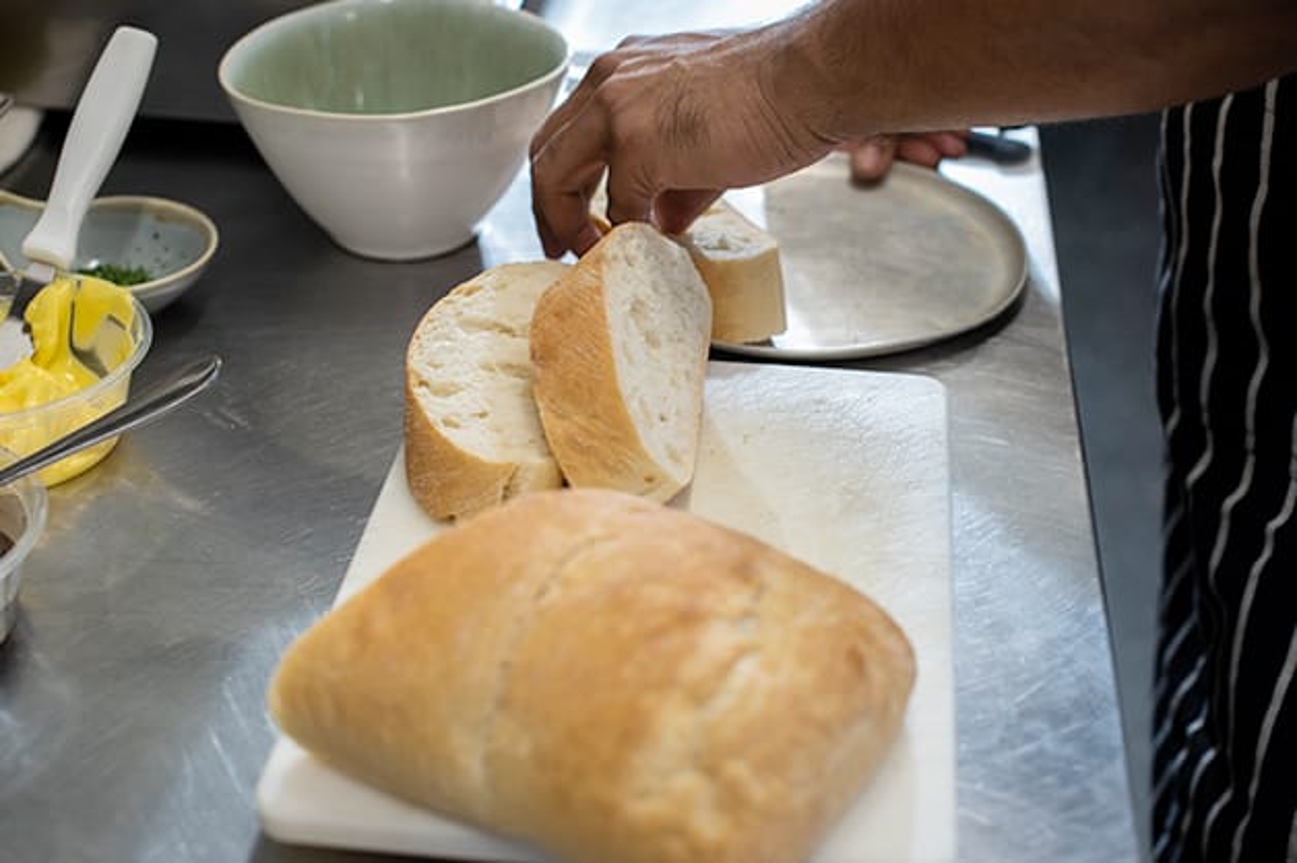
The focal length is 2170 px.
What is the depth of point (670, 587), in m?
0.90
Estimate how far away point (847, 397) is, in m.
1.17
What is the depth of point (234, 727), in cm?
100.6
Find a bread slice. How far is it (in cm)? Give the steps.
Pixel: (624, 364)
Edge pixels: (620, 490), (628, 224)
Size in the image = √((628 - 620)² + (490 - 224)²) = 266 px
Real size ≈ 13.4 cm
Distance = focal length × real size / size in the image = 2170 × 13.4 / 266 = 109.3 cm
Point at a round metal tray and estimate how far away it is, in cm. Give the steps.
Pixel: (882, 263)
Edge pixels: (783, 263), (1023, 259)
Size in the image = √((1023 - 783)² + (263 - 259)²) = 240 px
Real size ≈ 14.9 cm
Distance = focal length × real size / size in the image = 2170 × 14.9 / 240 = 134.7 cm
